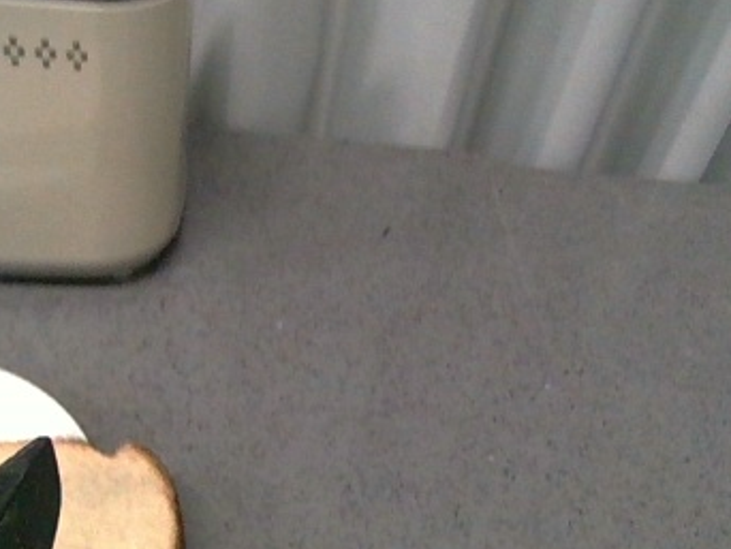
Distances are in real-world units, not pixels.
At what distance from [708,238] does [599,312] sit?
0.15m

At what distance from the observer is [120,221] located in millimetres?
446

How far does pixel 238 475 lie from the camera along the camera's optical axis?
1.311ft

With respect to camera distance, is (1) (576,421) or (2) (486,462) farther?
(1) (576,421)

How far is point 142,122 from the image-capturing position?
1.358ft

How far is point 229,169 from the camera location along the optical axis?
59.6 centimetres

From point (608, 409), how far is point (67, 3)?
34.5 cm

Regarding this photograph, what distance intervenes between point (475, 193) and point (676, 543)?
29.4cm

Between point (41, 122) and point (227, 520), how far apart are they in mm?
203

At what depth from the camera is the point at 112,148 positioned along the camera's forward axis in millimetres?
413

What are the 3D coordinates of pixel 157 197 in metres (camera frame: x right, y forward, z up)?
(-0.113, 0.458, 0.042)

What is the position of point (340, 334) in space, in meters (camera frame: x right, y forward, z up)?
(-0.014, 0.485, -0.034)

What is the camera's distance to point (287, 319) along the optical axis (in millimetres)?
487

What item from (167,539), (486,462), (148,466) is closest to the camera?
(167,539)

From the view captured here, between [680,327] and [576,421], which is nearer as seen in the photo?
[576,421]

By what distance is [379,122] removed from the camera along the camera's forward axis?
0.67 m

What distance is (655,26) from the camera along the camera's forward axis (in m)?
0.64

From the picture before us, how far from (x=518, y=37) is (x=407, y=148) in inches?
4.63

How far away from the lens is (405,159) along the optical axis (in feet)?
2.13

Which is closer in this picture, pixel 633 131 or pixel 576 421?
pixel 576 421

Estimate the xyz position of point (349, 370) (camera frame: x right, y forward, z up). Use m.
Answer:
(-0.009, 0.464, -0.052)

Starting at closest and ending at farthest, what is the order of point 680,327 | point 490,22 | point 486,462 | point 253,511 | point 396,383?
point 253,511, point 486,462, point 396,383, point 680,327, point 490,22

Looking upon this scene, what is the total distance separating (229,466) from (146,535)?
0.08m
